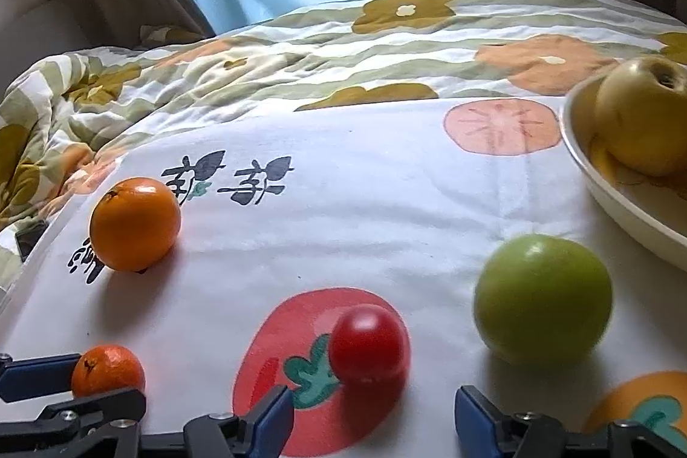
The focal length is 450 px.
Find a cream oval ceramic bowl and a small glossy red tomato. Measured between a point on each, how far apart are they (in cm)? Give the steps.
Cream oval ceramic bowl: at (637, 213), depth ≈ 16.9 cm
Small glossy red tomato: at (369, 344), depth ≈ 17.3 cm
Offset in the image plane ≈ 12.8 cm
Depth offset = 17.3 - 16.9 = 0.4 cm
Total distance = √(offset in the image plane² + depth offset²) = √(12.8² + 0.4²) = 12.8 cm
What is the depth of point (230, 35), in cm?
110.2
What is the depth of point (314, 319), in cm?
21.3
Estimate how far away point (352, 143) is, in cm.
30.8
